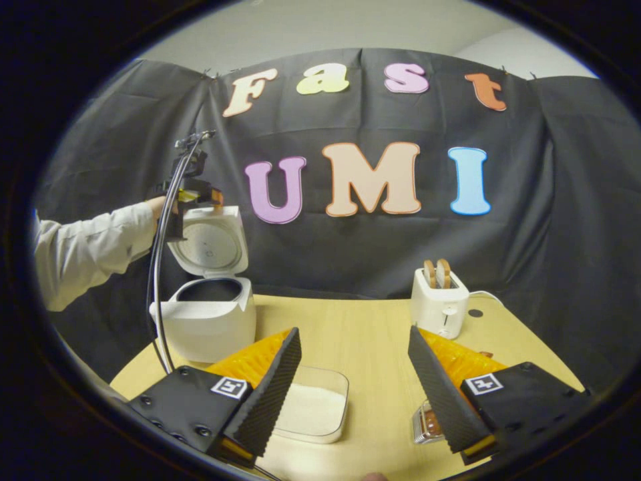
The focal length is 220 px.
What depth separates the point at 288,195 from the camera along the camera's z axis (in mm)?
853

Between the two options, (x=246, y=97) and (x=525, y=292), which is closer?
(x=525, y=292)

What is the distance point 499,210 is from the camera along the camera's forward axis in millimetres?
631

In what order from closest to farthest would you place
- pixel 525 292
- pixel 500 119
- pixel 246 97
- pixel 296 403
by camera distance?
1. pixel 296 403
2. pixel 500 119
3. pixel 525 292
4. pixel 246 97

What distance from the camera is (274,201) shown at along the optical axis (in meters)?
0.877

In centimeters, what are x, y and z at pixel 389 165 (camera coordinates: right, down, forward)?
(24.9, -32.3, 72.6)

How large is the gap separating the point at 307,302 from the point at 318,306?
0.053 meters

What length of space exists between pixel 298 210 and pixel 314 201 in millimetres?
79

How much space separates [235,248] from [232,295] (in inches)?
6.17

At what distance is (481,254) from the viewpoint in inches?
26.95

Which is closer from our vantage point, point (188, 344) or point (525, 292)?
point (188, 344)

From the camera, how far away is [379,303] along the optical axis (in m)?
0.713

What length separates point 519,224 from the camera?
1.976 ft

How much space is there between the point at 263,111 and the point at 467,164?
92.0 centimetres

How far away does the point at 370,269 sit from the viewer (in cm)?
83.9

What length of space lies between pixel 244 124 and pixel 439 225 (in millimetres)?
1000

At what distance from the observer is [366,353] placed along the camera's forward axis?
1.542ft

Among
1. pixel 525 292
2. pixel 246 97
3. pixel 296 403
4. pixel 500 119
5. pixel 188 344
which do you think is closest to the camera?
pixel 296 403

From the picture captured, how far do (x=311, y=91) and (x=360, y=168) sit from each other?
0.481 m

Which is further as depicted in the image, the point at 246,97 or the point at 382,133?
the point at 246,97

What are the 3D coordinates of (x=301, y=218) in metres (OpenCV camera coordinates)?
(-0.078, -0.102, 0.860)

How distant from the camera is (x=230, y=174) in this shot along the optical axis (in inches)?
35.25

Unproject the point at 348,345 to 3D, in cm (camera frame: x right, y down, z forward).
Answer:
(6.7, 32.0, 51.1)
